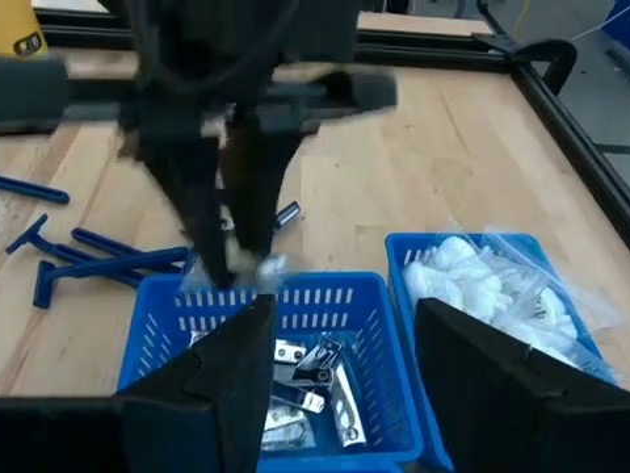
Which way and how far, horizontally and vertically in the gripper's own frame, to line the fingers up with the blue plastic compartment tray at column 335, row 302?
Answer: 1.2 centimeters right, 8.5 centimeters down.
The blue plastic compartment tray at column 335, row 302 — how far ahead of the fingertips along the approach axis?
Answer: 15.6 centimeters.
